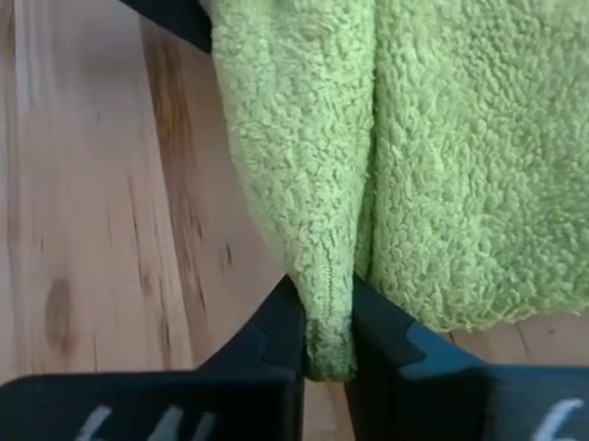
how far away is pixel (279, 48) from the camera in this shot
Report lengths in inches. Roughly 4.2in from the viewpoint.
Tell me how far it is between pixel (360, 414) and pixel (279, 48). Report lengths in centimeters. Just about 9.1cm.
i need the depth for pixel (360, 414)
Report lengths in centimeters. Estimated at 7.8cm.
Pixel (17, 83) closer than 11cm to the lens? No.
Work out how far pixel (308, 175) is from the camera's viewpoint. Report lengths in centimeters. That's 9.8cm.
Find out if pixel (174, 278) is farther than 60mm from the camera Yes.
